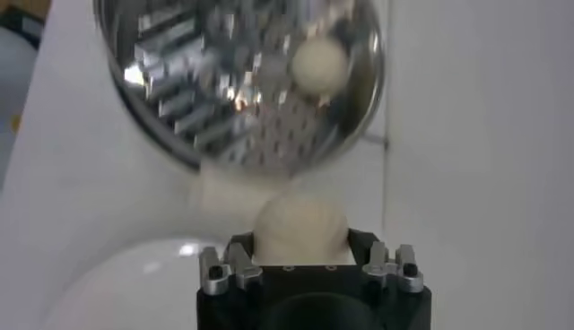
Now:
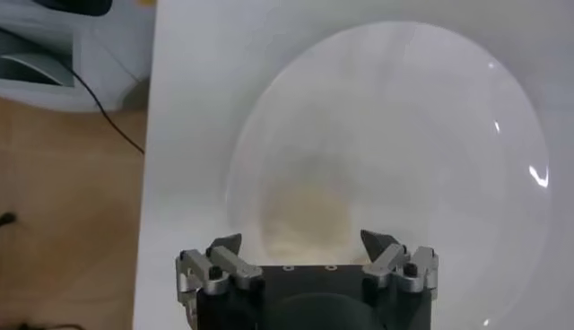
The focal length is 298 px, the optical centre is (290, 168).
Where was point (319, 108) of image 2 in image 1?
[112, 293]
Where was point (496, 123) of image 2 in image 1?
hidden
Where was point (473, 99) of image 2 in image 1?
hidden
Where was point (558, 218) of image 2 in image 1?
out of view
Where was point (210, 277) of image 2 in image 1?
on the gripper
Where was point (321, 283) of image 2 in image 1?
on the gripper
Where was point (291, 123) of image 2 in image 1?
[88, 307]
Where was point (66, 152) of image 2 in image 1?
out of view
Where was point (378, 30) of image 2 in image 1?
[152, 242]
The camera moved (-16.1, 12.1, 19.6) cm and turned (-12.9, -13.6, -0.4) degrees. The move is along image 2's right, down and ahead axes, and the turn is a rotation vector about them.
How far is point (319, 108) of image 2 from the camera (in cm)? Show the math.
Match in image 1: (112, 293)
Lens distortion: small
Without the rotation = (112, 293) rotated by (12.9, 13.6, 0.4) degrees = (204, 211)
Shift in x = 204 - 319 = -115 px
Pixels from centre = 204 - 290 = -86 px
Depth = (focal length × move right - pixels from centre × move ahead) / shift = (298 × (-16.1) - (-86) × 19.6) / (-115) = (-4797.8 - (-1685.6)) / (-115) = -3112.2 / (-115) = 27.1 cm
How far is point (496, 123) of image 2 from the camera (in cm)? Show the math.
Match in image 1: hidden, so can't triangulate
Estimated depth ≈ 29.3 cm
